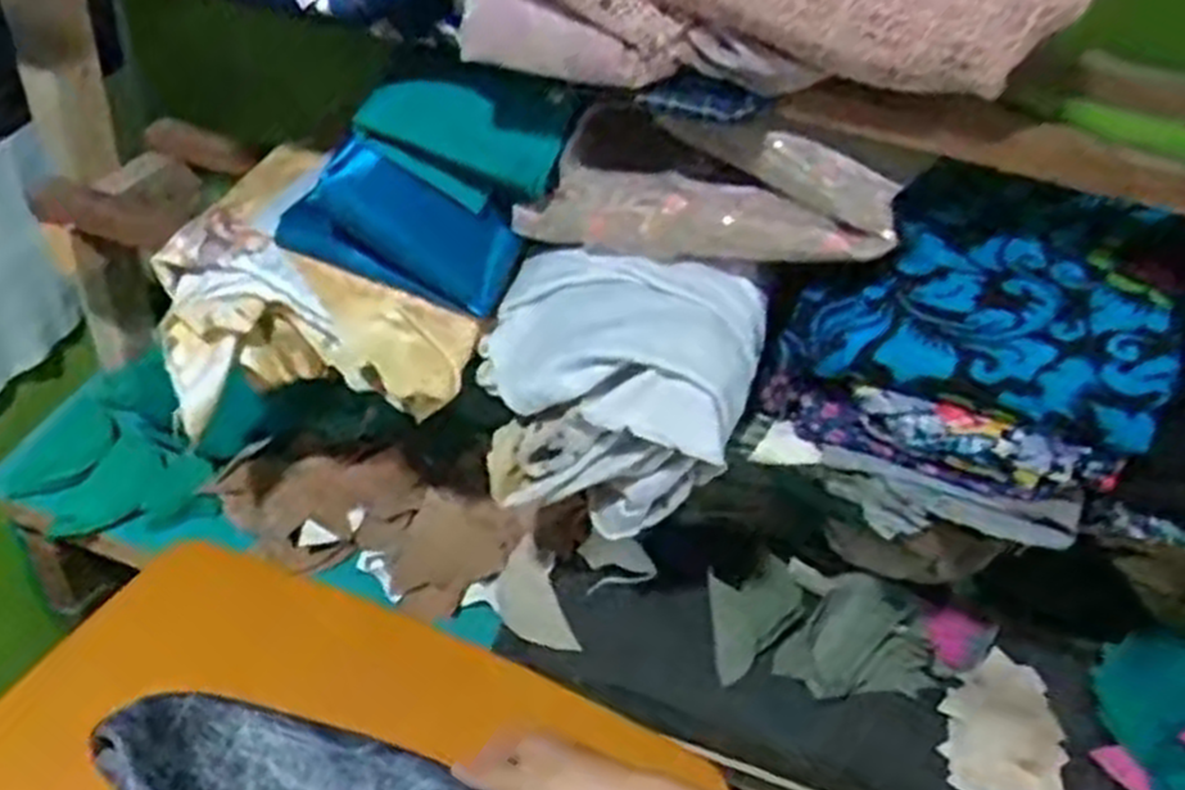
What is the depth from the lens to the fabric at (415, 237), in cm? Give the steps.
Edges: (291, 205), (498, 308)
True size parallel to the image plane ≈ 15.6 cm
Size in the image = sqrt((498 - 291)^2 + (308 - 205)^2) = 231 px
Focal length ≈ 1030 px
Distance = focal length * true size / size in the image = 1030 * 15.6 / 231 = 69.6 cm
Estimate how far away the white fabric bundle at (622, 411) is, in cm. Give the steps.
Edges: (475, 374), (756, 374)
True size parallel to the image plane ≈ 19.6 cm
Size in the image = 756 - 475 = 281 px
Distance = focal length * true size / size in the image = 1030 * 19.6 / 281 = 71.8 cm
